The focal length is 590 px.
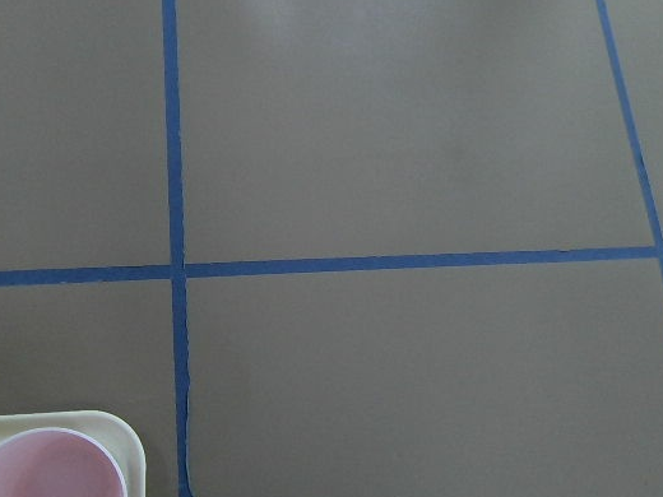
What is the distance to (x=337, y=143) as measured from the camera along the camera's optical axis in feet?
1.490

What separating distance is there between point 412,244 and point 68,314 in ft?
0.807

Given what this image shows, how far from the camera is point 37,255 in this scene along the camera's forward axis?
37.8 centimetres

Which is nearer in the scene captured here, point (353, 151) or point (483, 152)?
point (353, 151)

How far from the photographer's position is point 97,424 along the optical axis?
0.359 meters

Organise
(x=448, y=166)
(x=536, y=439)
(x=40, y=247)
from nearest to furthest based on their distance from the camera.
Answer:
1. (x=40, y=247)
2. (x=536, y=439)
3. (x=448, y=166)

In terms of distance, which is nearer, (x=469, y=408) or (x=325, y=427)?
(x=325, y=427)

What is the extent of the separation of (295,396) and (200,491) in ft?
0.273

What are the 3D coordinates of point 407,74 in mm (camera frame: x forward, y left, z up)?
(486, -62, 142)

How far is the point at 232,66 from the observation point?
44.6 cm

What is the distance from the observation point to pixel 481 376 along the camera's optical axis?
0.439m

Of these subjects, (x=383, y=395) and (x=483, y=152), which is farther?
(x=483, y=152)

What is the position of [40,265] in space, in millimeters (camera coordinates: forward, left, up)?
(377, 188, -11)

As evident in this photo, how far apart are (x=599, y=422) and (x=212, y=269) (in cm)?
31.2

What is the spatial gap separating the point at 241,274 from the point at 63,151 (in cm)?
14.8

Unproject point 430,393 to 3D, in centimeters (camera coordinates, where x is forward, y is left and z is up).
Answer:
(42.6, -7.0, -10.3)

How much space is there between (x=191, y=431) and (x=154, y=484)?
0.038 m

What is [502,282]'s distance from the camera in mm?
463

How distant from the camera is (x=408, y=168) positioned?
46.5 centimetres

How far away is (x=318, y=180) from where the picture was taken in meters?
0.442

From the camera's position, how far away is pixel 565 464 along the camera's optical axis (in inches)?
17.35

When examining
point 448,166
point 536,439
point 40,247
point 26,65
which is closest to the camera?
point 40,247

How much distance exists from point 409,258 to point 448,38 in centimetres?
19.8
